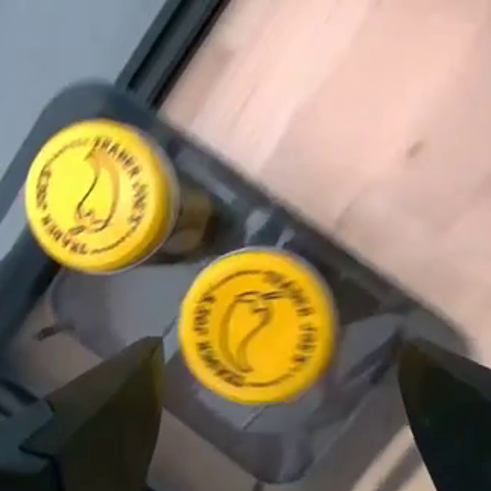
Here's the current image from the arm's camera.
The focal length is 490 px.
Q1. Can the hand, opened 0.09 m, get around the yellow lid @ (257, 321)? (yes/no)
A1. yes

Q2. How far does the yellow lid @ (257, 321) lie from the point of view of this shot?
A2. Looks like 15.3 cm.

